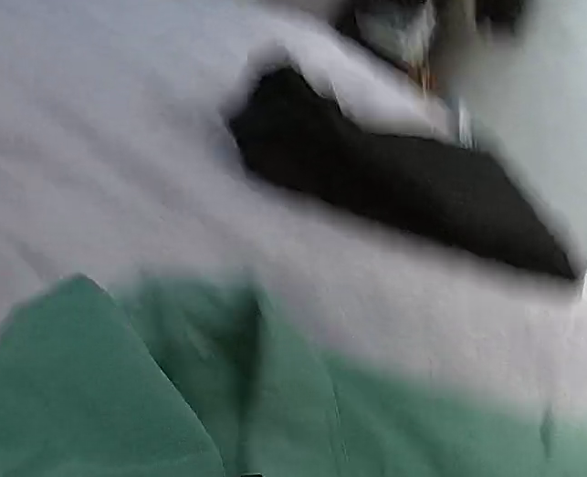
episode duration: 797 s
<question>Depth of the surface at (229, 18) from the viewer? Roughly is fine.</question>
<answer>~113 cm</answer>
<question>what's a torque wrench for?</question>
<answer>It tightens a bolt or nut to a set torque.</answer>
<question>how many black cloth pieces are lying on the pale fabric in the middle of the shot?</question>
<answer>There's one.</answer>
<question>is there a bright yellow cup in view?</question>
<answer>No, there's no yellow cup in view.</answer>
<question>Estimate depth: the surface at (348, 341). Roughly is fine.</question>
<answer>~40 cm</answer>
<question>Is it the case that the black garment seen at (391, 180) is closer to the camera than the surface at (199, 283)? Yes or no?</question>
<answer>no</answer>
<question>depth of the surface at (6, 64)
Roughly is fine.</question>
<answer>~58 cm</answer>
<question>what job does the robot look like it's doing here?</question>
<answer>It looks like it's handling or sorting clothes or cloth on a pale fabric surface.</answer>
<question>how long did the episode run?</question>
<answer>797 seconds</answer>
